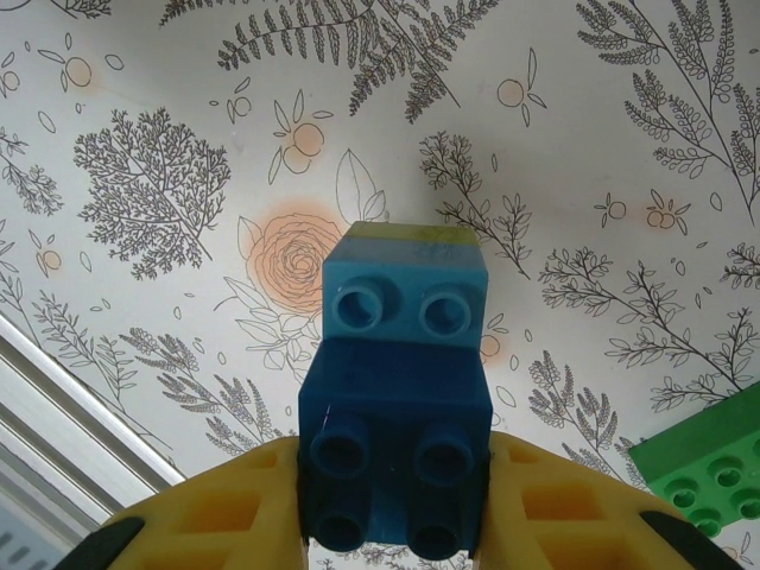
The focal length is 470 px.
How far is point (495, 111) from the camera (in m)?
0.147
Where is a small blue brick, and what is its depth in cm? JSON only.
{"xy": [388, 290], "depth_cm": 8.8}
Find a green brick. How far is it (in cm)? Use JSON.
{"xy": [701, 463], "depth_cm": 15.9}
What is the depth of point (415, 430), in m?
0.075
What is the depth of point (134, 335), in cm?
18.7
